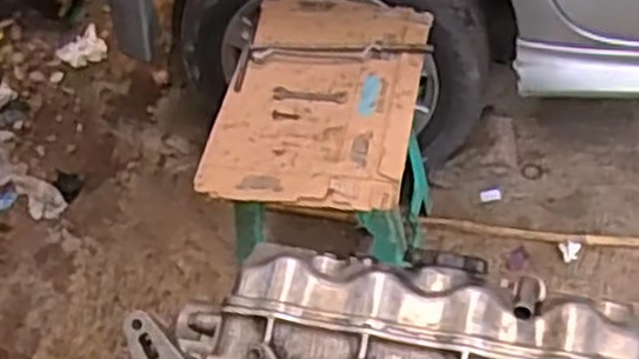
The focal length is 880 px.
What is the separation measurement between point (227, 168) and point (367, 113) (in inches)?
8.57

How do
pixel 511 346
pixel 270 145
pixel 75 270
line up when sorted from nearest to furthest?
pixel 511 346, pixel 270 145, pixel 75 270

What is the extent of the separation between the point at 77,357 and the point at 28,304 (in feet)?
0.475

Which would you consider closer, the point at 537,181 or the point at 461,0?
the point at 461,0

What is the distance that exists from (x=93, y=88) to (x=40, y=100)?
11.8 centimetres

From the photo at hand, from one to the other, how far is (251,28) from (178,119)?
450mm

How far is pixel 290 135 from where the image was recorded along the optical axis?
127.1 cm

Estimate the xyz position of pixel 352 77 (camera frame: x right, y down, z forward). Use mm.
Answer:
(50, -155, 1326)

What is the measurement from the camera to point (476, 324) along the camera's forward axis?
62.7 centimetres

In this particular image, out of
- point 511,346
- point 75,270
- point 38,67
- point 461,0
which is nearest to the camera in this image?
point 511,346

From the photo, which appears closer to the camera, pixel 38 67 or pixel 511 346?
pixel 511 346

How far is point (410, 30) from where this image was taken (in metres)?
1.381

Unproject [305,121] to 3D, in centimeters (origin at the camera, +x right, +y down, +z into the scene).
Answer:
(-2.0, -8.4, 128.5)

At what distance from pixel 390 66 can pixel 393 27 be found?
0.091 metres

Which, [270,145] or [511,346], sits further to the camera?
[270,145]

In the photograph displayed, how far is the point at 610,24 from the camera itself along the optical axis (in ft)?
4.549

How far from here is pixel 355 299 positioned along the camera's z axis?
2.154ft

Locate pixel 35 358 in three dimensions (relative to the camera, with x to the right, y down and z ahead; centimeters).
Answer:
(-49.2, 31.1, 156.8)

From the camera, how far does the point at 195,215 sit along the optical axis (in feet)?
5.733

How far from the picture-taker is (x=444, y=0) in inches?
56.46

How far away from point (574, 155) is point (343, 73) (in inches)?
25.27

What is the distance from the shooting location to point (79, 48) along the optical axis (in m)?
2.026

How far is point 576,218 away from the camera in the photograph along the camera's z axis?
1.645 meters
